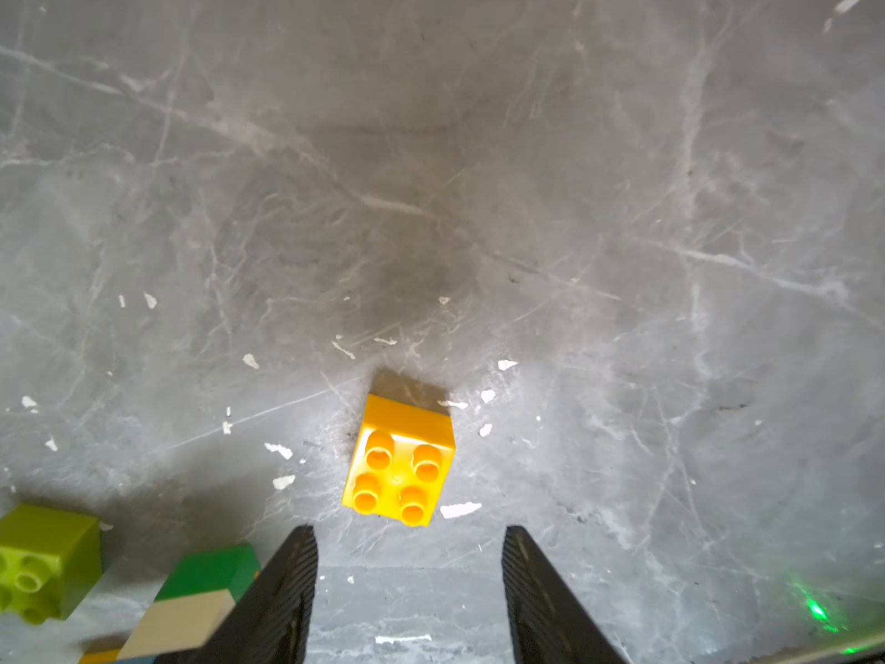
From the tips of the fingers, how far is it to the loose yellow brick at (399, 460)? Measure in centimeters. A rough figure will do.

around 3cm

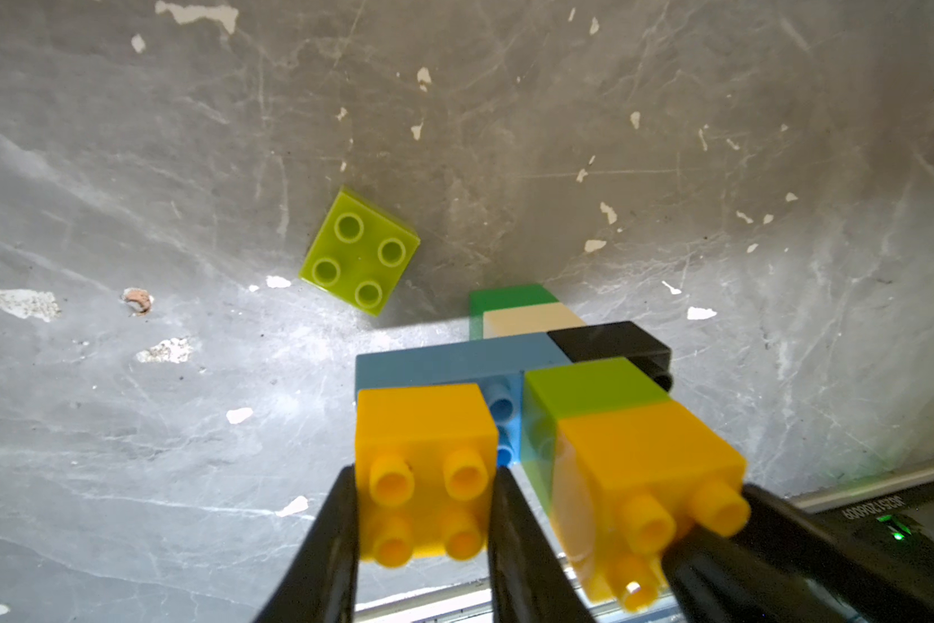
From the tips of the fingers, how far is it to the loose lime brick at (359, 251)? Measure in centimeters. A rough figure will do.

around 7cm

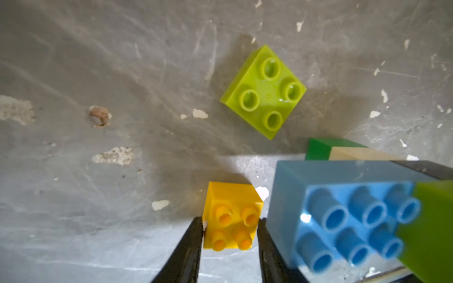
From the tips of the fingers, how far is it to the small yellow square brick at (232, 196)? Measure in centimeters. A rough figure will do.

around 2cm

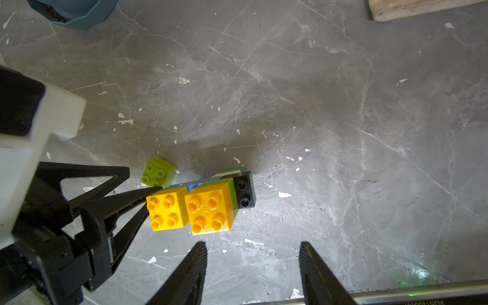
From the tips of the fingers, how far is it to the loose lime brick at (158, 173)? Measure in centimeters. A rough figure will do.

around 17cm

